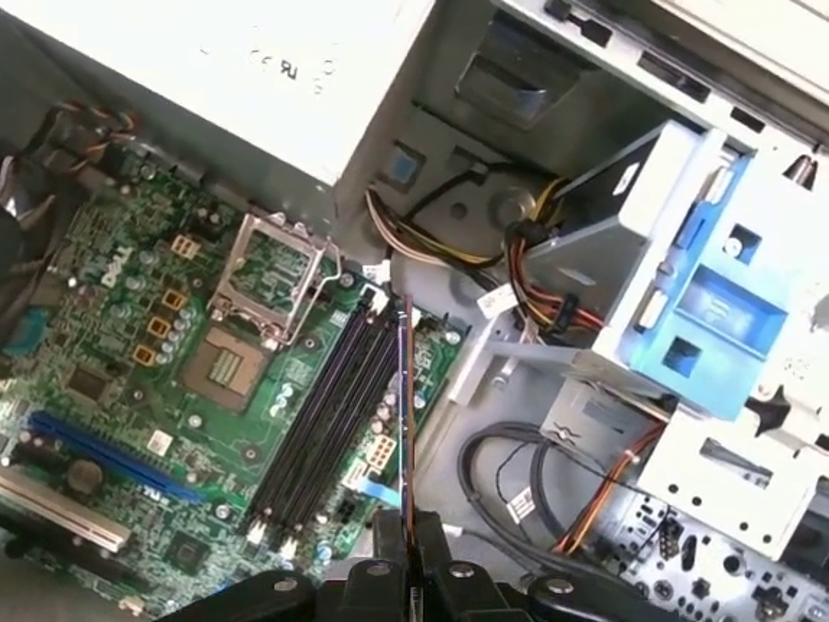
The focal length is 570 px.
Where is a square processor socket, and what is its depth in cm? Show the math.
Position in the image: (224, 371)
Endpoints: (195, 352), (256, 384)
Apparent size = √((256 − 195)² + (384 − 352)²) = 69 px
Physical size ≈ 4.1 cm
Depth = focal length × physical size / apparent size = 570 × 4.1 / 69 = 33.9 cm
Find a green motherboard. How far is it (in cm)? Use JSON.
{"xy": [127, 361], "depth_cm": 33.5}
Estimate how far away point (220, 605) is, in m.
0.098
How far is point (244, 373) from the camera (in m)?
0.336
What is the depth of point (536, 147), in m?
0.311
